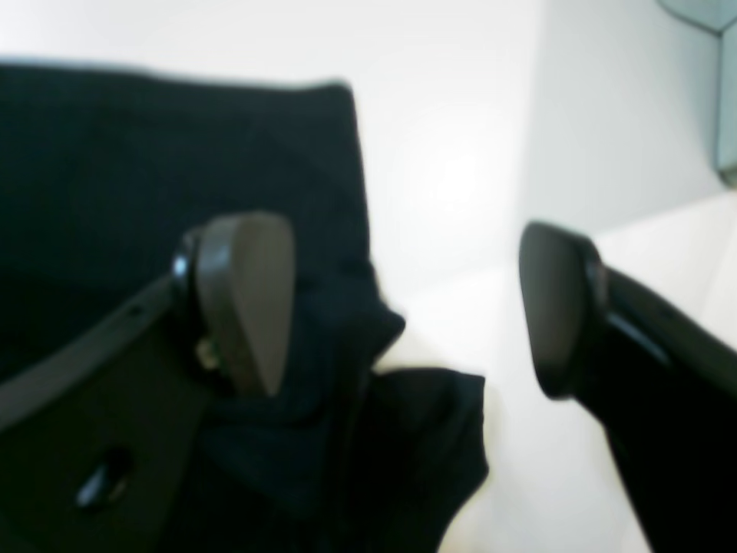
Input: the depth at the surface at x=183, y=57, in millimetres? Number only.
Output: 201
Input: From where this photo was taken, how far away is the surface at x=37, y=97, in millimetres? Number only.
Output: 190
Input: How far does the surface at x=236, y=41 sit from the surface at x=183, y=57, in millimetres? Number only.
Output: 25
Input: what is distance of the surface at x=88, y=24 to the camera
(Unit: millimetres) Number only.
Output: 196
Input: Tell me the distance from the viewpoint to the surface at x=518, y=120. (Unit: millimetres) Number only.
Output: 226
